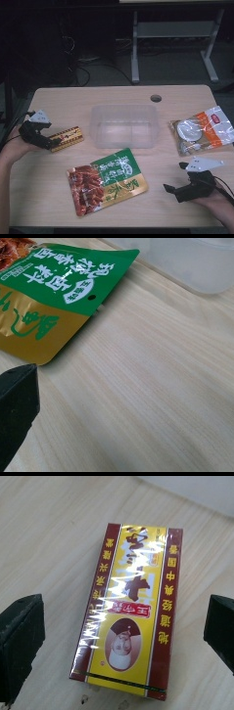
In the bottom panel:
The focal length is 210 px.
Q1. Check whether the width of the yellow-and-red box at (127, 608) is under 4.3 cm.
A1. No.

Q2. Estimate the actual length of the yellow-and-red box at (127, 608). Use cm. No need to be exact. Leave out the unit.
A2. 12

